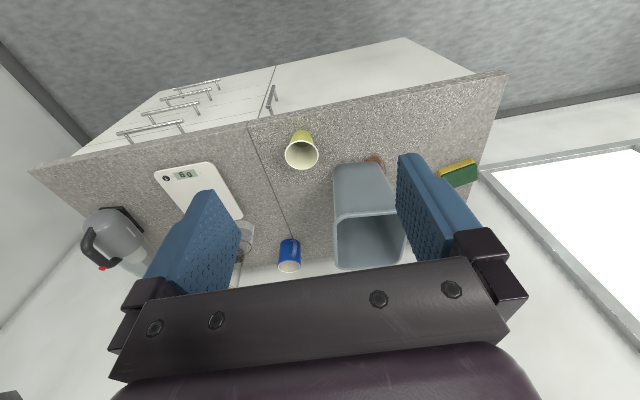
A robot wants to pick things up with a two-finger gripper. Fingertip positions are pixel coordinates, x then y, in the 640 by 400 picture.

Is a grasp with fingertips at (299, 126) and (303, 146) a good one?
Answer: Yes

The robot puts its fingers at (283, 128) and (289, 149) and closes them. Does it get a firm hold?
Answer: No

